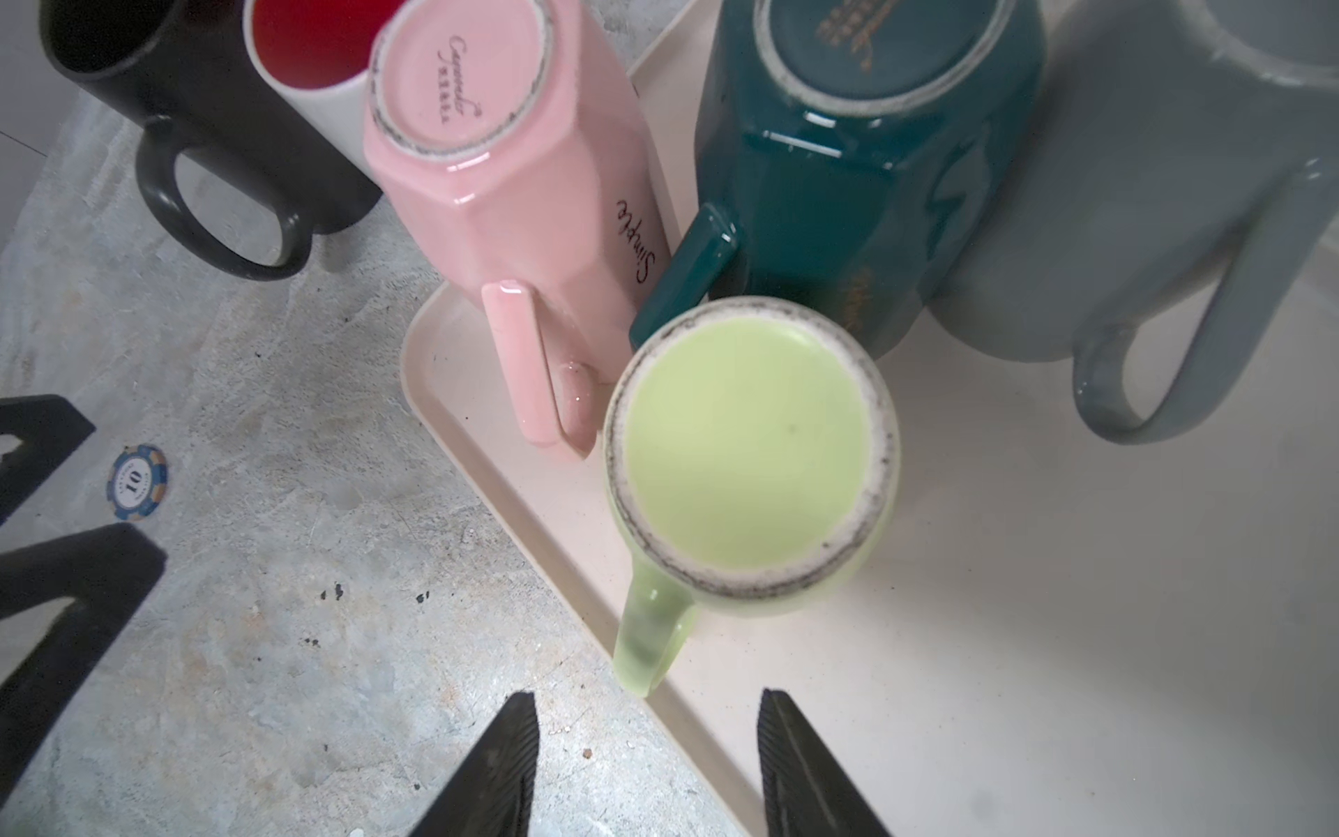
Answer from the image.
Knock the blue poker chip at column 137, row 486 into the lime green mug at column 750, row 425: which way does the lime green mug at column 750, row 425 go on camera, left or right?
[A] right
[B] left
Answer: A
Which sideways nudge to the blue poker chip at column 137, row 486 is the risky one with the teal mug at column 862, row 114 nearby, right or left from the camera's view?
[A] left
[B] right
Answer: B
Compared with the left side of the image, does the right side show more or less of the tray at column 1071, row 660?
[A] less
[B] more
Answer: B
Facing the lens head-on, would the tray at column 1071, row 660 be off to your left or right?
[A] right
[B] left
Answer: B
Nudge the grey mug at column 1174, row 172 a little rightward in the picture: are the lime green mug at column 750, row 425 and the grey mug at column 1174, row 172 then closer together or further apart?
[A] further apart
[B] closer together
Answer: A
